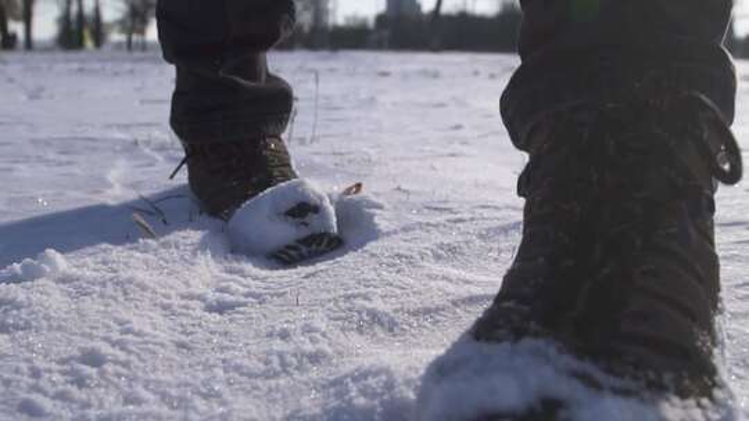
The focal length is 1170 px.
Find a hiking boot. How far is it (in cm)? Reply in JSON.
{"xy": [622, 240], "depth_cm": 64.2}
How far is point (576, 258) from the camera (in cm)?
64.0
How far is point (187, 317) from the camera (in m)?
0.745
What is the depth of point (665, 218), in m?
0.651
